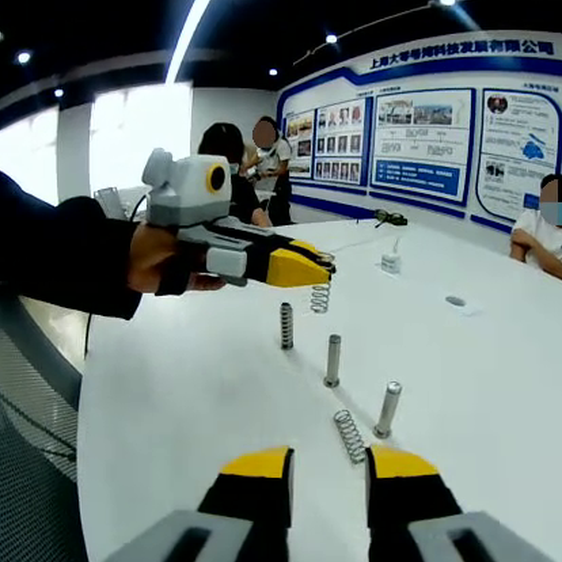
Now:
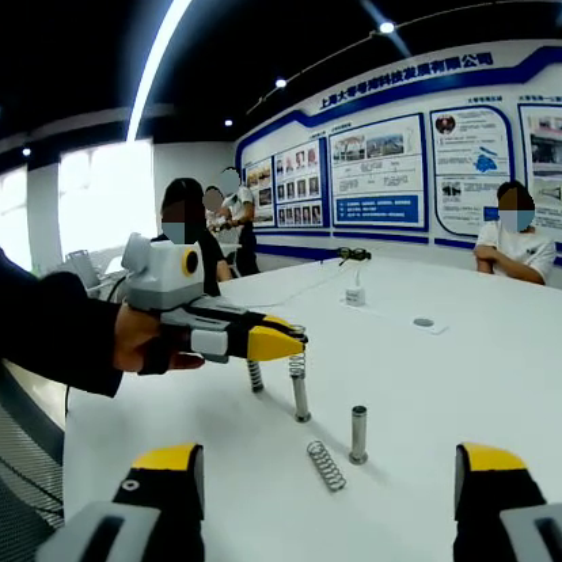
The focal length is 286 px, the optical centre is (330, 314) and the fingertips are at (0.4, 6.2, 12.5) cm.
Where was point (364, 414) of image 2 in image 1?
[398, 393]
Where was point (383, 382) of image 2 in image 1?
[413, 357]
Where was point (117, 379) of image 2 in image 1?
[134, 302]
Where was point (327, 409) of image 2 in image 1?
[357, 380]
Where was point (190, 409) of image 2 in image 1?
[216, 355]
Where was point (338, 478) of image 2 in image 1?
[361, 450]
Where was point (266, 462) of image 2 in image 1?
[291, 422]
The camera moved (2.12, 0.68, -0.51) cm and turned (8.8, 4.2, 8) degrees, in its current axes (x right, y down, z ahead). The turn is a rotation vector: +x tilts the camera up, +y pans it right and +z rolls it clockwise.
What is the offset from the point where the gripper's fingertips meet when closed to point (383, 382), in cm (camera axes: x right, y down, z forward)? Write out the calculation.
Same point in image 1: (413, 357)
Lens distortion: too large to triangulate
Depth by eye ≈ 34.2 cm
Right of the camera ≈ 6.6 cm
Down from the camera ≈ 8.4 cm
From the fingertips = (right, down, depth) - fingertips = (6.6, 8.4, 34.2) - (0.4, 6.2, 12.5) = (6.2, 2.2, 21.7) cm
Between the fingers? no
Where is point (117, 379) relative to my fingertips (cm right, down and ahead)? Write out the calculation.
Same point in image 1: (134, 302)
Lens distortion: too large to triangulate
Depth by eye ≈ 23.6 cm
Right of the camera ≈ -22.6 cm
Down from the camera ≈ 6.9 cm
From the fingertips = (right, down, depth) - fingertips = (-22.6, 6.9, 23.6) - (0.4, 6.2, 12.5) = (-23.0, 0.7, 11.1) cm
Between the fingers? no
